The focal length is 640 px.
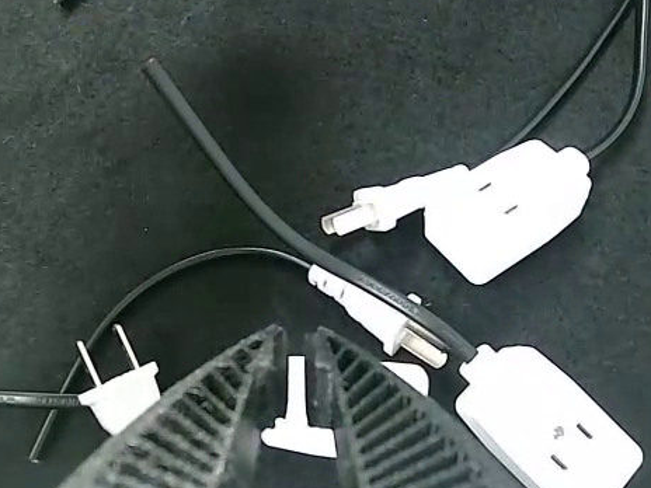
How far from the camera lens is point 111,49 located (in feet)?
0.82

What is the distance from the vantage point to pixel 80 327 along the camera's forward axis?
0.22 meters

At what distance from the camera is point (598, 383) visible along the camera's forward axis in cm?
20.5

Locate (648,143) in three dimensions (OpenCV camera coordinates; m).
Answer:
(0.115, -0.036, 0.228)

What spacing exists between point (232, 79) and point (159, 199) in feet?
0.18

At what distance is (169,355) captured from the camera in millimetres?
213

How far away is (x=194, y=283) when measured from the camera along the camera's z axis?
220 mm

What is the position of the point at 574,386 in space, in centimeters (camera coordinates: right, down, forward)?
(7.3, 4.2, 18.6)

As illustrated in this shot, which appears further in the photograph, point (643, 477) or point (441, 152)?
point (441, 152)

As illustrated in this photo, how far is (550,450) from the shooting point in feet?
0.59

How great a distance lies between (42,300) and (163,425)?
0.14m

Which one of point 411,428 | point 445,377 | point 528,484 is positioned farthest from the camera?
point 445,377

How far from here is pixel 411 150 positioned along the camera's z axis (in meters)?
0.23

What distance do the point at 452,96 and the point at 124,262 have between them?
0.437ft

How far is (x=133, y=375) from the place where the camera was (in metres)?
0.20

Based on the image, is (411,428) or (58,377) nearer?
(411,428)

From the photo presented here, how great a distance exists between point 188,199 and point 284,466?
9.8 cm
